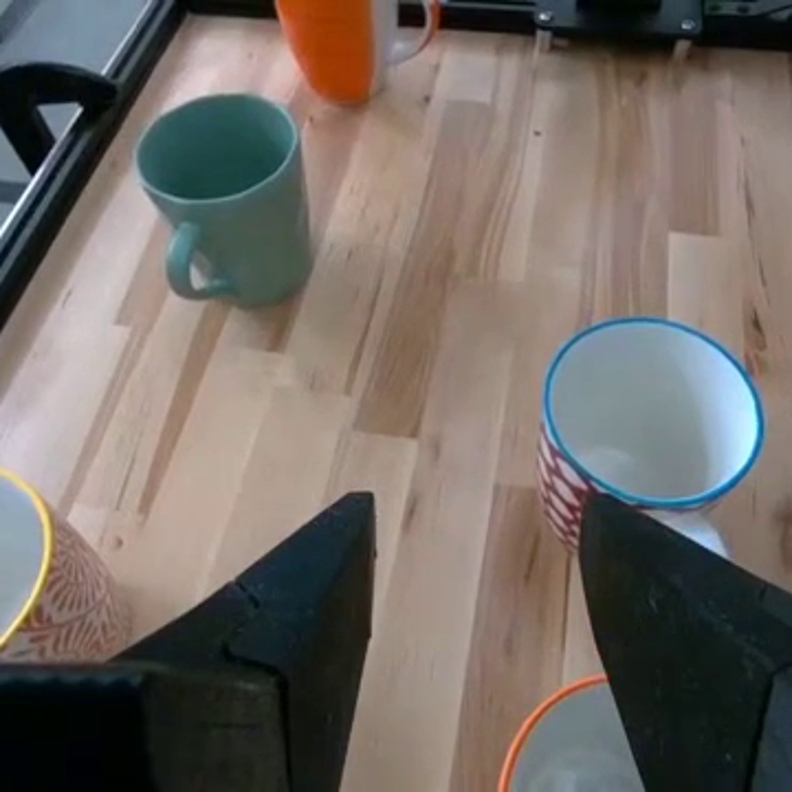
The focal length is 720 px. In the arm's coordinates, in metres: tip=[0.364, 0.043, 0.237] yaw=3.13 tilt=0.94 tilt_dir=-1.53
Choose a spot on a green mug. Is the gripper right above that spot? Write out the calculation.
Green mug: at (221, 168)
Spot straight below the gripper: (486, 753)
Error right in the picture ≈ -0.147 m
Error up in the picture ≈ 0.315 m
Picture right, in the arm's axes = (cos(yaw), sin(yaw)) = (cos(3.13), sin(3.13)) = (-1.000, 0.012)
Picture up, in the arm's axes = (-sin(yaw), cos(yaw)) = (-0.012, -1.000)
Move = error right * picture right + error up * picture up = -0.147 * (-1.000, 0.012) + 0.315 * (-0.012, -1.000) = (0.143, -0.317) m
New position = tip + move = (0.364, 0.043) + (0.143, -0.317) = (0.507, -0.274) m
Length of the move = sqrt(0.143^2 + (-0.317)^2) = 0.348 m
Lined up (within 0.02 m)? 0.348 >= 0.02, so no
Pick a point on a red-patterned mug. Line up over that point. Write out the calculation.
Red-patterned mug: at (654, 416)
Spot straight below the gripper: (486, 753)
Error right in the picture ≈ 0.080 m
Error up in the picture ≈ 0.125 m
Picture right, in the arm's axes = (cos(yaw), sin(yaw)) = (cos(3.13), sin(3.13)) = (-1.000, 0.012)
Picture up, in the arm's axes = (-sin(yaw), cos(yaw)) = (-0.012, -1.000)
Move = error right * picture right + error up * picture up = 0.080 * (-1.000, 0.012) + 0.125 * (-0.012, -1.000) = (-0.082, -0.124) m
New position = tip + move = (0.364, 0.043) + (-0.082, -0.124) = (0.282, -0.081) m
Length of the move = sqrt((-0.082)^2 + (-0.124)^2) = 0.149 m
Lined up before moving (within 0.02 m)? 0.149 >= 0.02, so no
